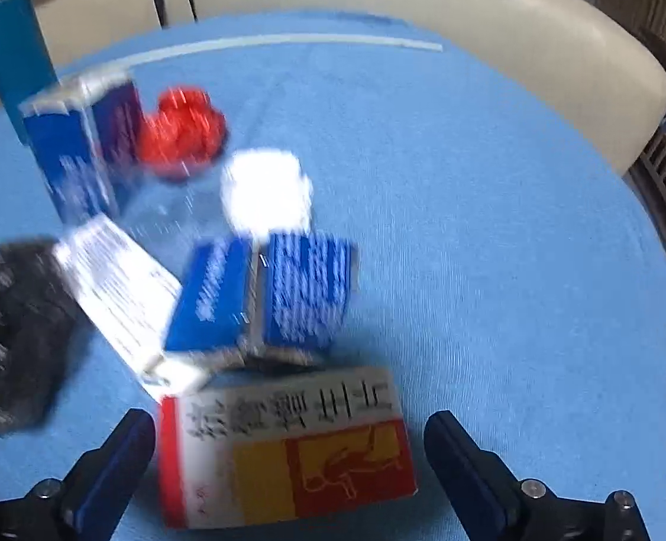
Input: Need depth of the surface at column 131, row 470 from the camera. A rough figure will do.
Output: 0.08 metres
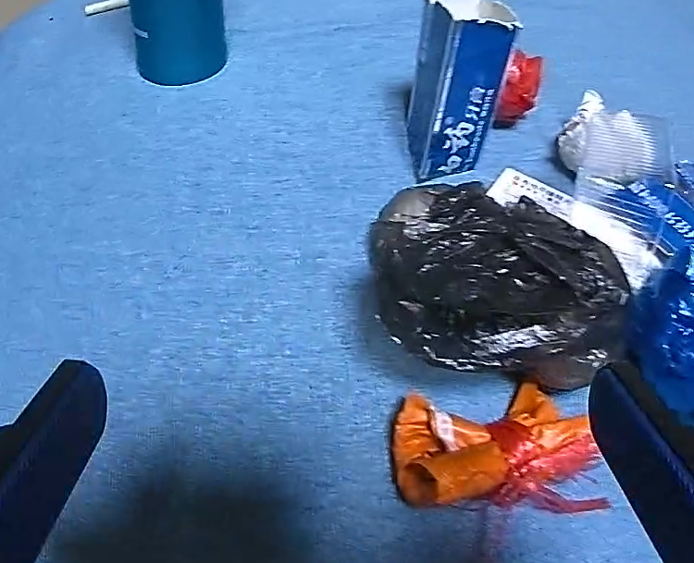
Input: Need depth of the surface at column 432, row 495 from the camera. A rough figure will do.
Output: 0.17 metres
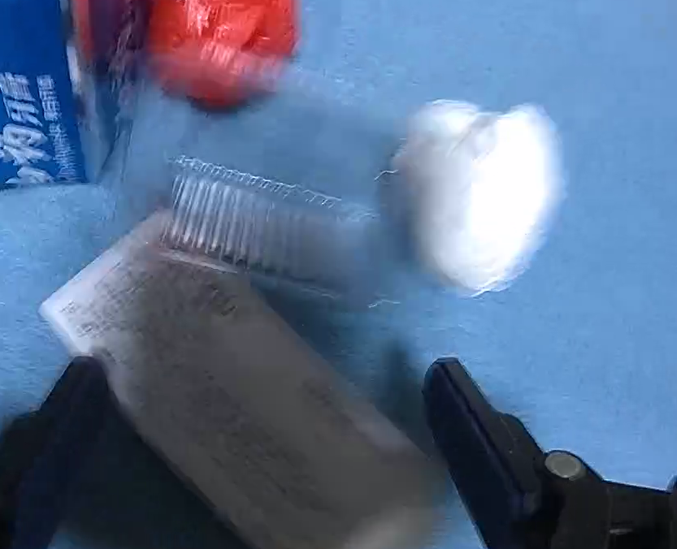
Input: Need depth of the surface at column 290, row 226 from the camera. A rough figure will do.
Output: 0.17 metres
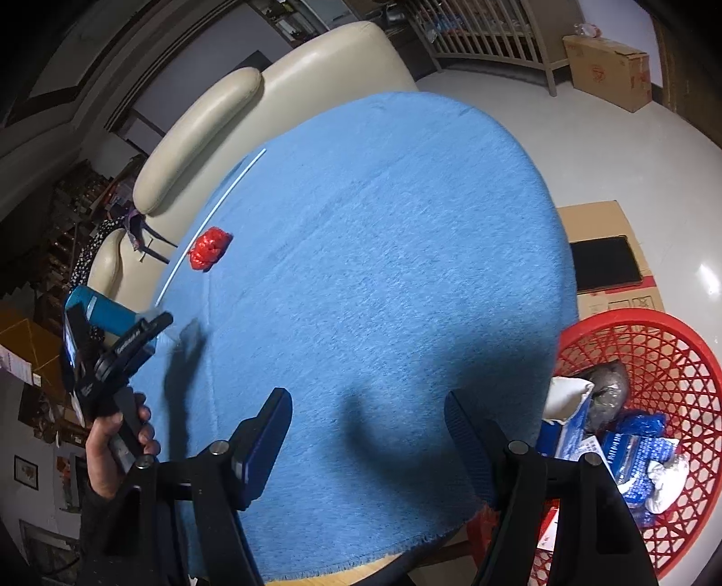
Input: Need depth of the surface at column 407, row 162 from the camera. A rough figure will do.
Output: 0.25 metres
